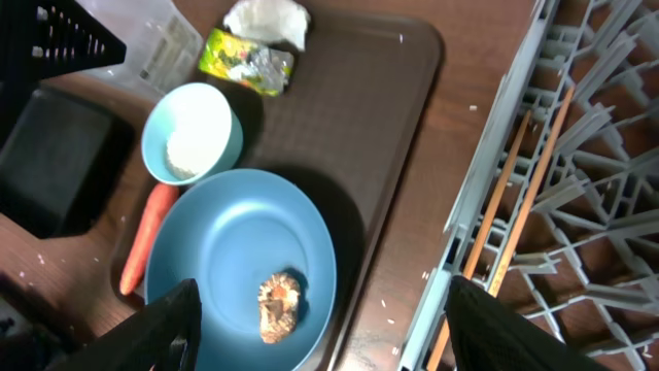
> Coming at the light-blue cup from the side nearest the gripper: is that from the right or left in the image?
Right
> If this image loads line by line from the top down, which of the light-blue cup or the tissue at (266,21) appears on screen first?
The tissue
